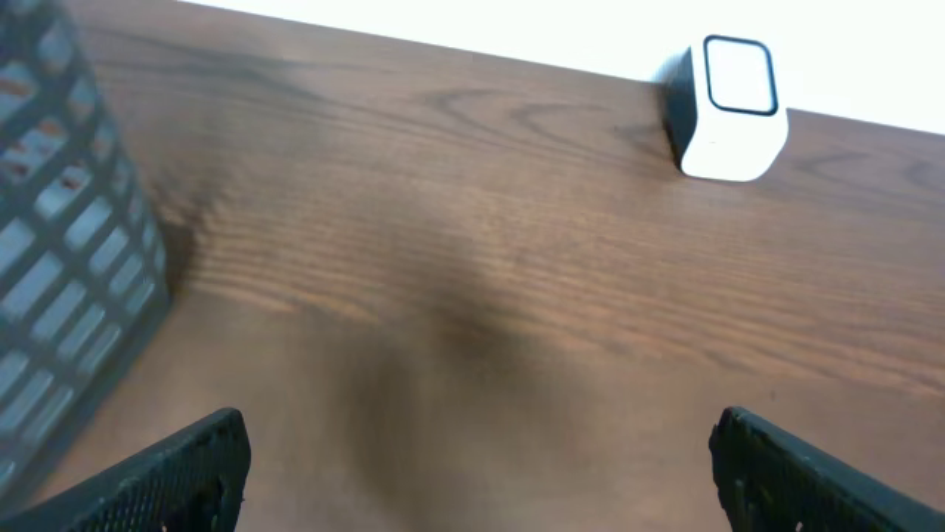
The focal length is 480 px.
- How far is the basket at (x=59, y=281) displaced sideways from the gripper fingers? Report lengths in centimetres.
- Left by 18 cm.
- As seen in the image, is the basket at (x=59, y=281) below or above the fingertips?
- Above.
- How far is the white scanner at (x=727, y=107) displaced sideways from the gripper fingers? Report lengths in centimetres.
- Right by 22 cm.
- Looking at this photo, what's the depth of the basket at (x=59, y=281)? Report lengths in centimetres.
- 21 cm.
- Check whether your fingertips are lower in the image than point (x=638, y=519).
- No.
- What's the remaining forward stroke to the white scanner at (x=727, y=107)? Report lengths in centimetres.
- 37 cm.
